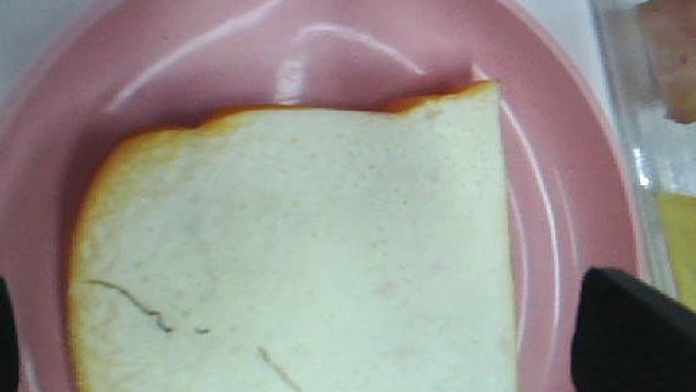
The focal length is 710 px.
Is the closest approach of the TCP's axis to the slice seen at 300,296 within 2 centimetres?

nope

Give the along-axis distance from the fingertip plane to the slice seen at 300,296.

2.2 inches along the approach axis.

